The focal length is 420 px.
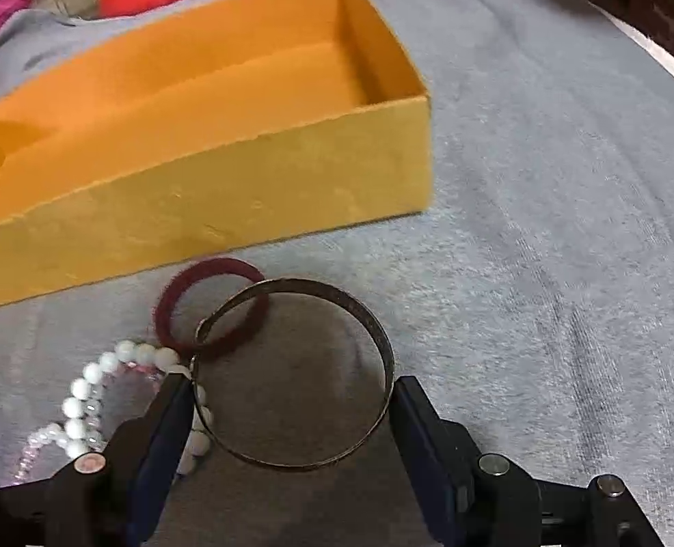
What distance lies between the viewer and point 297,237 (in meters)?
0.195

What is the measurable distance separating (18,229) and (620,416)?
272 mm

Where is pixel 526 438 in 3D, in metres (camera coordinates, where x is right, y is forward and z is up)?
(0.069, 0.132, -0.058)

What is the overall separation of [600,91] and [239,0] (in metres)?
0.269

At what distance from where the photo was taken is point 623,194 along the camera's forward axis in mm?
182

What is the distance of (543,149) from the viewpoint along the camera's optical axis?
0.205 metres

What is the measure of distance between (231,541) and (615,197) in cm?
23.3

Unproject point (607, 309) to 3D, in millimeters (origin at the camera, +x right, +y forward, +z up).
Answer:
(116, 152, -15)

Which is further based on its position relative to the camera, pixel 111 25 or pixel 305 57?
pixel 111 25

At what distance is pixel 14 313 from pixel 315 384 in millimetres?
192

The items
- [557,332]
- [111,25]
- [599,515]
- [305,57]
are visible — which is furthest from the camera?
[111,25]

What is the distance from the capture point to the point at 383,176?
16.9 cm

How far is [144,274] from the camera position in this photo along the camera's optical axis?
7.71 inches

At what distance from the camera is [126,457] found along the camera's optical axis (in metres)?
0.071

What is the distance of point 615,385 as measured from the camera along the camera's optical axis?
135mm

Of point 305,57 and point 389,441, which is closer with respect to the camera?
point 389,441

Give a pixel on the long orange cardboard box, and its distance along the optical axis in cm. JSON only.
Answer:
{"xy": [212, 201], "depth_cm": 16.6}

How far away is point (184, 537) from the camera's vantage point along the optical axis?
0.408ft
